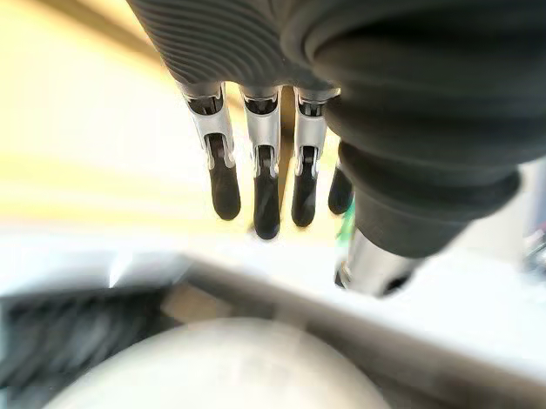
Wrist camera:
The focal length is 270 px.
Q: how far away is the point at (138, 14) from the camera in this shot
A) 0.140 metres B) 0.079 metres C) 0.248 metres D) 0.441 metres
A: B) 0.079 metres
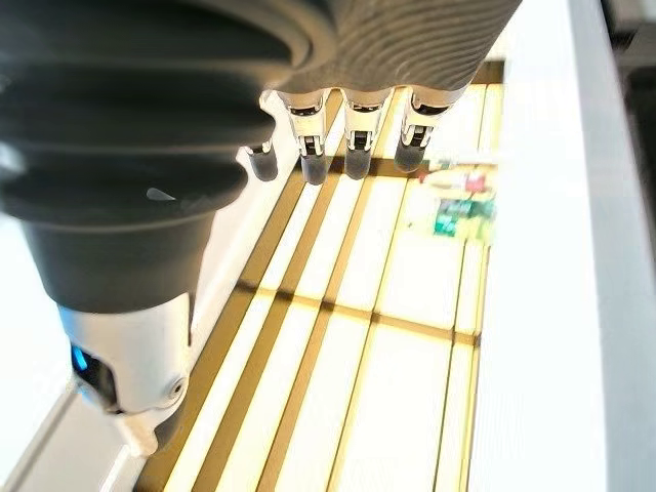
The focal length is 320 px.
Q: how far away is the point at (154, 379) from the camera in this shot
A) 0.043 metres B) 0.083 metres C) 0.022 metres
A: B) 0.083 metres
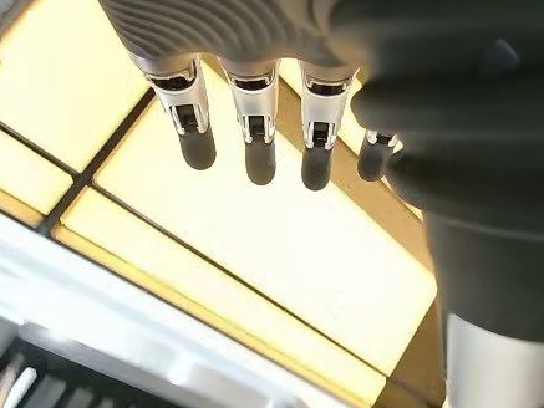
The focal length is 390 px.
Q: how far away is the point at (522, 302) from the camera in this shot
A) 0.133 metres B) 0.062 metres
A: B) 0.062 metres
